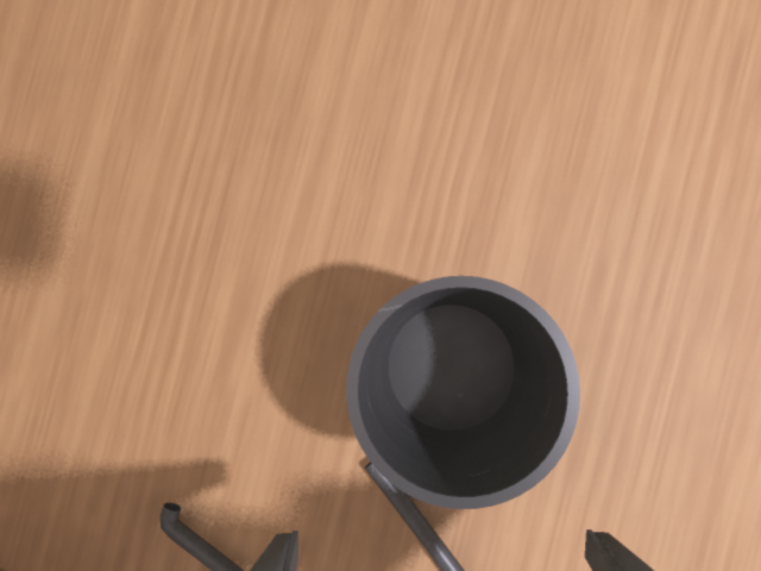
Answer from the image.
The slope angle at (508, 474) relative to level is 88 deg.
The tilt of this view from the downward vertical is 5 deg.
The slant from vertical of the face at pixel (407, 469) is 2 deg.
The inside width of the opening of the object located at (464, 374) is 5.0 centimeters.
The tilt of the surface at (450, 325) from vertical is 90 deg.
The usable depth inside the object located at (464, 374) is 5.5 centimeters.
